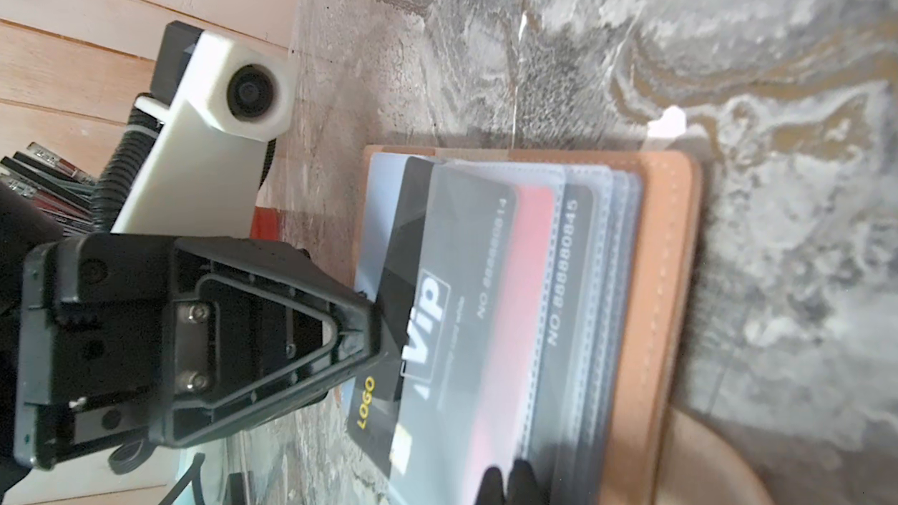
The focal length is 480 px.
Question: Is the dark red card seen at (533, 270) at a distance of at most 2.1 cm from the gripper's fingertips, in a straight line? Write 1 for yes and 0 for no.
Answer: 0

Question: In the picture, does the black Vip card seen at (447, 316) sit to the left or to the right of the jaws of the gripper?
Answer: left

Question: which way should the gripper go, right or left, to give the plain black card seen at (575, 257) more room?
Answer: left

